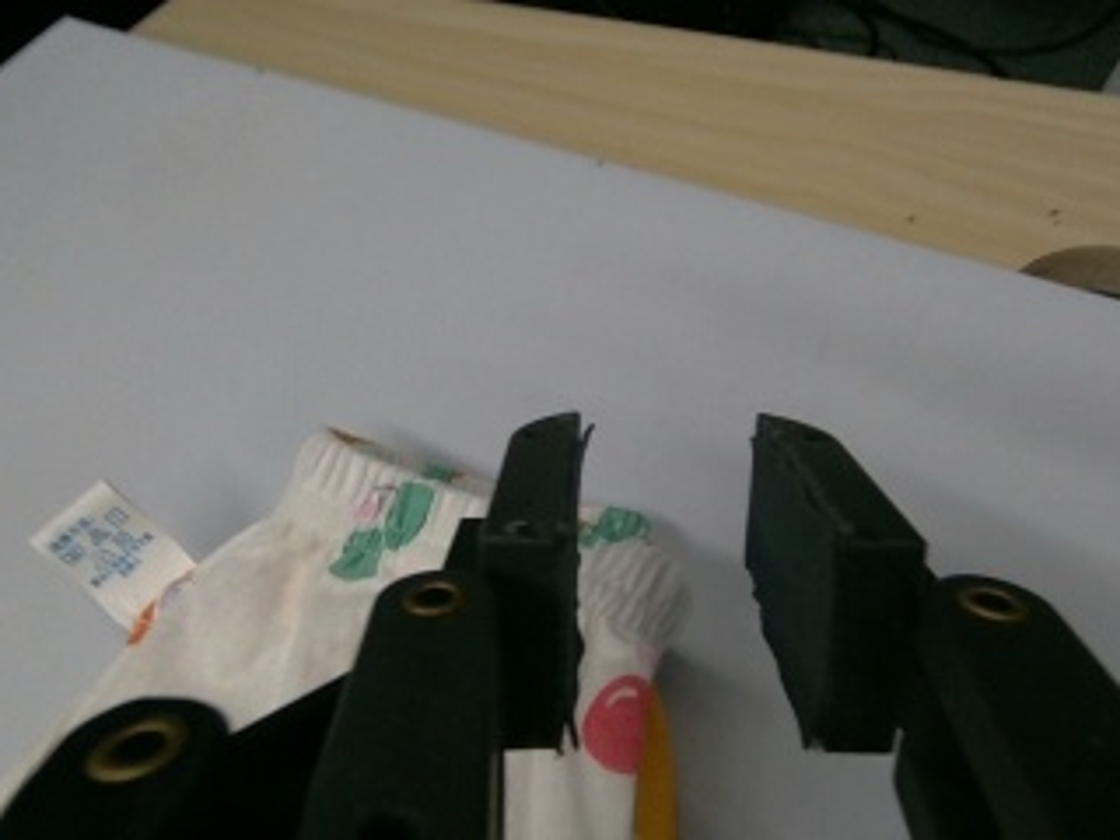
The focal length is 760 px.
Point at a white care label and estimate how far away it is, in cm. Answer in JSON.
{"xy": [103, 540], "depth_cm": 17.2}
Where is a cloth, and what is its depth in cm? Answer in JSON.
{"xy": [250, 635], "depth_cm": 15.9}
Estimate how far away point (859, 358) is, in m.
0.181
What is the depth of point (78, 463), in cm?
23.5
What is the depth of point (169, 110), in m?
0.353
